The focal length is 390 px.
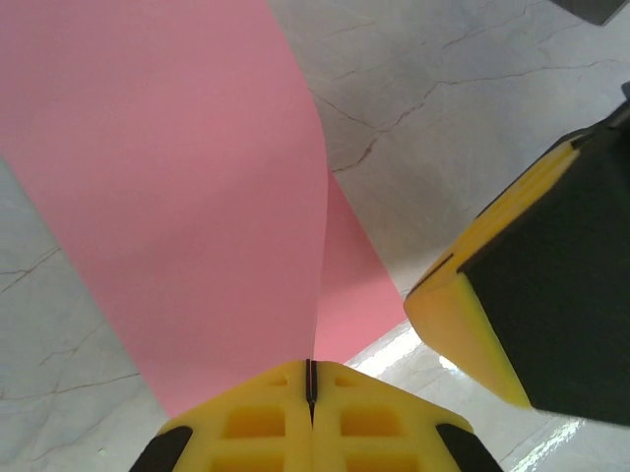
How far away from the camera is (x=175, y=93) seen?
0.447ft

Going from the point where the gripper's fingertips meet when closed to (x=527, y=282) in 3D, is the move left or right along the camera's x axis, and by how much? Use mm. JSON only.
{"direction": "right", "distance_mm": 43}

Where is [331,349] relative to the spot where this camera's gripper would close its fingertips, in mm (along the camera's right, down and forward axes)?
(8, 7, 54)

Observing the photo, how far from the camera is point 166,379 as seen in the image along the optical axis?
5.19 inches

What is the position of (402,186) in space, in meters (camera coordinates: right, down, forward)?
(0.038, -0.021, 0.157)

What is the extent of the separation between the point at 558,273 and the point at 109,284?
0.418 feet

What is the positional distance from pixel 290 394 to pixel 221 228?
7.9 cm

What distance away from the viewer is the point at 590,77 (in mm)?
184

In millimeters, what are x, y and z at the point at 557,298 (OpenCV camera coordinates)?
(49, 12, 75)

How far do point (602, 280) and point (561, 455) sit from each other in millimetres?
148

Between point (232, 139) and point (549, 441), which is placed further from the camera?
point (549, 441)

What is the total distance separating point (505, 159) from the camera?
0.170 meters

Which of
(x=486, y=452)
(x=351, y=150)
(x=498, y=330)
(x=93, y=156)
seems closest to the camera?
(x=486, y=452)

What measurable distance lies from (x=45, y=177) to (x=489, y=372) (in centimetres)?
14.3

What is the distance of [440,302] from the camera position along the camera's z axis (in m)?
0.095

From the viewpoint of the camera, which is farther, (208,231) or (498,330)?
(208,231)

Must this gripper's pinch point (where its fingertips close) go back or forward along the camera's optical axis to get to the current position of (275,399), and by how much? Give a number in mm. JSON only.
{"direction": "back", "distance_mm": 22}

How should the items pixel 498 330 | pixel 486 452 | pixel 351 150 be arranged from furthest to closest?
1. pixel 351 150
2. pixel 498 330
3. pixel 486 452

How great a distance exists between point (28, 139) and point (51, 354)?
70 millimetres

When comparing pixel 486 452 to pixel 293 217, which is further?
pixel 293 217

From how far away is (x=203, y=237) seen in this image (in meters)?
0.137

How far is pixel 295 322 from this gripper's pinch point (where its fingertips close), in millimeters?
52

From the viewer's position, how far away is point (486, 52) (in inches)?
6.69

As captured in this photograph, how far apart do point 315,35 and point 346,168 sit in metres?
0.053

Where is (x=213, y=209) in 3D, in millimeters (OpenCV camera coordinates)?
(-34, -10, 138)

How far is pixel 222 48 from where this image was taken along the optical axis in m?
0.141

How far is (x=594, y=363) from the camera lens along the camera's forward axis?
7.5cm
